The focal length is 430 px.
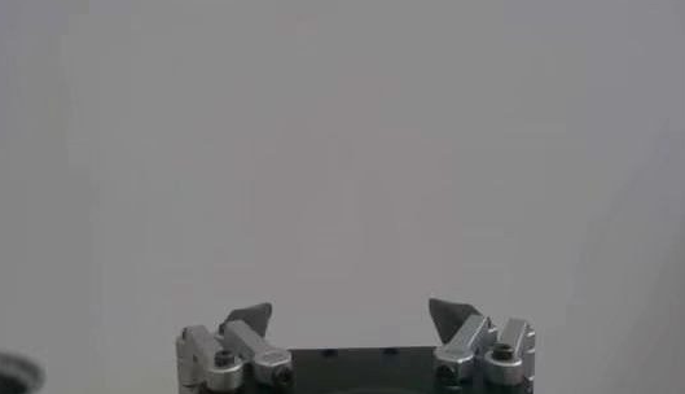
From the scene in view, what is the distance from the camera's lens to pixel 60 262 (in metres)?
0.527

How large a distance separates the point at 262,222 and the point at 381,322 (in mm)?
190

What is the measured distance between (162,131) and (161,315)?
0.230 meters

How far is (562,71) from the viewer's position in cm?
55.4

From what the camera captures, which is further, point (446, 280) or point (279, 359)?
point (446, 280)

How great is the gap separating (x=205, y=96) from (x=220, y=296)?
25.1 cm

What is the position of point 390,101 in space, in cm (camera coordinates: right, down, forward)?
(6.0, -11.9, 54.5)

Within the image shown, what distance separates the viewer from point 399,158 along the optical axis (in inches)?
21.24

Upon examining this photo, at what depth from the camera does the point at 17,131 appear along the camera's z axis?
1.820 ft

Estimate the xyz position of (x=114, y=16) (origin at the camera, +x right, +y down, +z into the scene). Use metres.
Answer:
(-0.297, -0.235, 0.562)

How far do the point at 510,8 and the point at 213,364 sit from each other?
0.565m

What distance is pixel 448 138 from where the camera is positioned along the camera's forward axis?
54.4 cm

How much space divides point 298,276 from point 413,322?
0.494ft

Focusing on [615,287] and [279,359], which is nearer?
[279,359]

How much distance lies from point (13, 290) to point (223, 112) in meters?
0.344

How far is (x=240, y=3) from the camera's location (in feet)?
1.821

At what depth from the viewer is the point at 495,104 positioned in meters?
0.549

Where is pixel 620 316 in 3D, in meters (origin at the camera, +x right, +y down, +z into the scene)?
(0.344, 0.148, 0.517)

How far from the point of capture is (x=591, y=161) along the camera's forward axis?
0.545 metres

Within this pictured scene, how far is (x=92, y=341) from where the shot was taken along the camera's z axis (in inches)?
19.93
